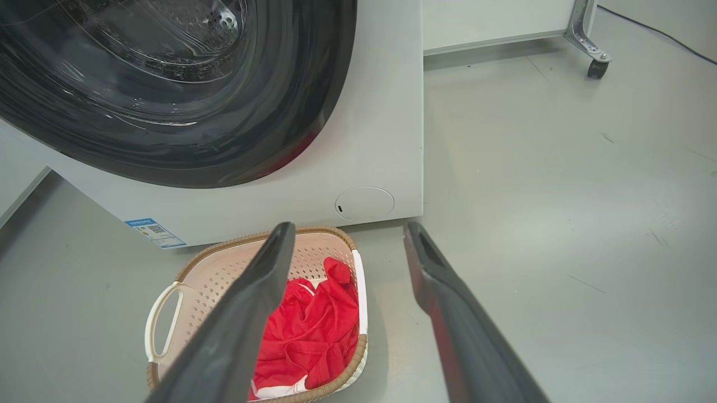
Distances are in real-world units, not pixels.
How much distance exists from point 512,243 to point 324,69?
42.5 centimetres

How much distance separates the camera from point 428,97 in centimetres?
86.4

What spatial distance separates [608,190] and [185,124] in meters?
0.743

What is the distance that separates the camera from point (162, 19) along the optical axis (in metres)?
0.321

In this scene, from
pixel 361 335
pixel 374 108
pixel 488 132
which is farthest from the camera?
pixel 488 132

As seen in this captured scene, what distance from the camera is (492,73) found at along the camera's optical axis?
88.2cm

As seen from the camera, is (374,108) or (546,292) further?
(546,292)

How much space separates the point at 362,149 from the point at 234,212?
0.915ft

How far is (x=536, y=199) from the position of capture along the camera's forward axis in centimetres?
54.9

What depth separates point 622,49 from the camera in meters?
0.829

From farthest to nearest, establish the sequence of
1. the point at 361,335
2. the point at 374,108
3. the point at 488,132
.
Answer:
1. the point at 488,132
2. the point at 374,108
3. the point at 361,335

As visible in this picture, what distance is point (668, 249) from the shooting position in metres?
0.432

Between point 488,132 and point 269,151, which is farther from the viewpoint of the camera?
point 488,132

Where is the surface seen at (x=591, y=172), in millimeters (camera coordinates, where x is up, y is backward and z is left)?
(106, -562, -481)

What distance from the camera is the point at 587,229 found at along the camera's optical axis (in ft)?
1.594

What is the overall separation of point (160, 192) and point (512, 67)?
1035 millimetres

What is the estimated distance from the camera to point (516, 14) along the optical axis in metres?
0.803

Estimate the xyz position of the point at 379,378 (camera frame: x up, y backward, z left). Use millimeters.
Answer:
(-232, -413, -30)

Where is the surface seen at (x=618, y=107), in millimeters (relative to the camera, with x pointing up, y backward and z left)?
(292, -668, -648)

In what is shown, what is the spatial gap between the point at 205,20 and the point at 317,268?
383mm

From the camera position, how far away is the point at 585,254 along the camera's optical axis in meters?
0.458

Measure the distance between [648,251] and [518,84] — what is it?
59.4 centimetres

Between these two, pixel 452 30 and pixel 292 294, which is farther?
pixel 452 30
